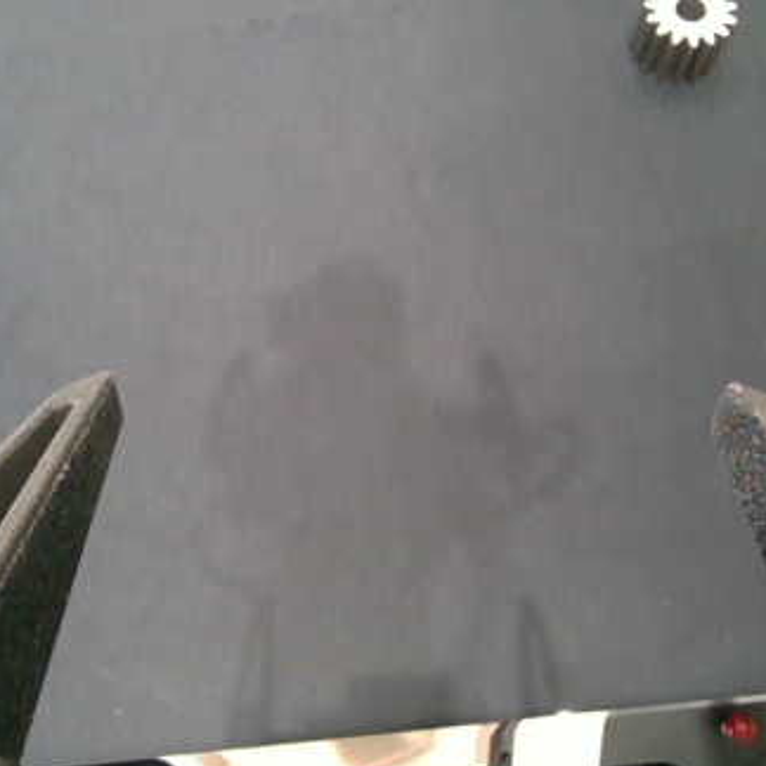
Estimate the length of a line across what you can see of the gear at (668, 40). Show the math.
Physical size ≈ 4.4 cm
Opposite edges: (630, 40), (726, 40)
Size in the image = 726 − 630 = 96 px
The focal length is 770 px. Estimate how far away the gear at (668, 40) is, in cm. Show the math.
Depth = focal length × physical size ÷ size in the image = 770 × 4.4 ÷ 96 = 35.3 cm
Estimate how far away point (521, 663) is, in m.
0.31
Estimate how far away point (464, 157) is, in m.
0.37
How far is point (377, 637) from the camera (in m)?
0.32
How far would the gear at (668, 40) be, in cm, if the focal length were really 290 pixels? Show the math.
Depth = focal length × physical size ÷ size in the image = 290 × 4.4 ÷ 96 = 13.3 cm
